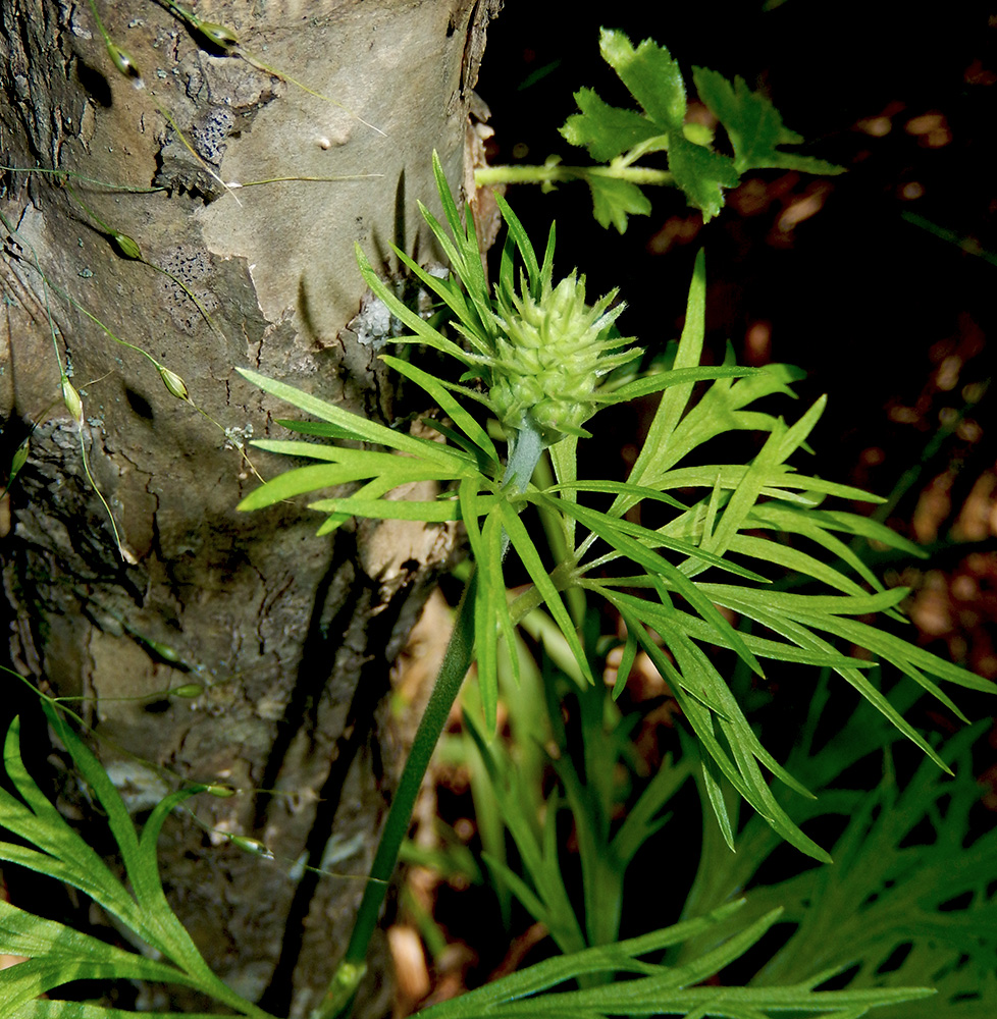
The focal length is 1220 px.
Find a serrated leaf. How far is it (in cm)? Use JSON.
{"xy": [753, 125], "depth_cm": 27.0}
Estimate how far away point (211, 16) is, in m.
0.201
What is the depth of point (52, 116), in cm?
21.4
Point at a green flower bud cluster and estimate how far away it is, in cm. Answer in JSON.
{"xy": [553, 358], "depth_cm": 20.4}
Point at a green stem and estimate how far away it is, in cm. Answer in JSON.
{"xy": [568, 173], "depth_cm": 27.2}
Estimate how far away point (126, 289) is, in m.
0.225
